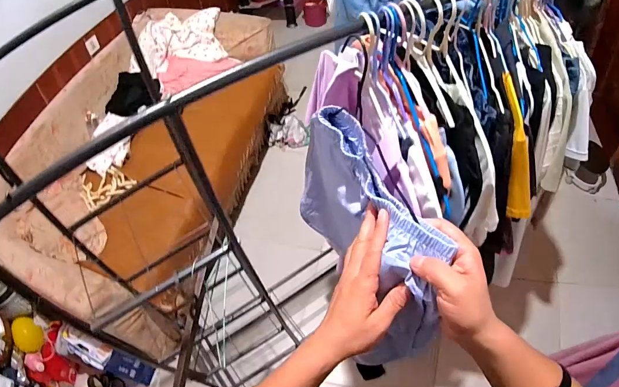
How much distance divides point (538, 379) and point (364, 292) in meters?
0.21

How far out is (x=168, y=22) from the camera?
198.2cm

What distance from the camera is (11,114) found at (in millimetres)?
1319

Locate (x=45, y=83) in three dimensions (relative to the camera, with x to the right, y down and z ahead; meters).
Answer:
(-1.397, -0.567, 1.444)

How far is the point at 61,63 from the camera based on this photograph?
1.53 m

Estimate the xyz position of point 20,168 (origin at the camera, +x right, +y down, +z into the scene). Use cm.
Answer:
(-125.1, -10.2, 117.2)

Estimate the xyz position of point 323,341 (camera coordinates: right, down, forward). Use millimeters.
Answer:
(13, 149, 341)

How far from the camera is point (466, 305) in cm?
28.2

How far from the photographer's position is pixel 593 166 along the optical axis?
5.878ft

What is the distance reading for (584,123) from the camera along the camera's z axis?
65.9cm

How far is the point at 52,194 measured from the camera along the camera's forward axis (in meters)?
1.42

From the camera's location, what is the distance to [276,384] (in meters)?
0.34

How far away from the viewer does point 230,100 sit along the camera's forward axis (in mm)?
1456

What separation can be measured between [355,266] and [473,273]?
4.79 inches
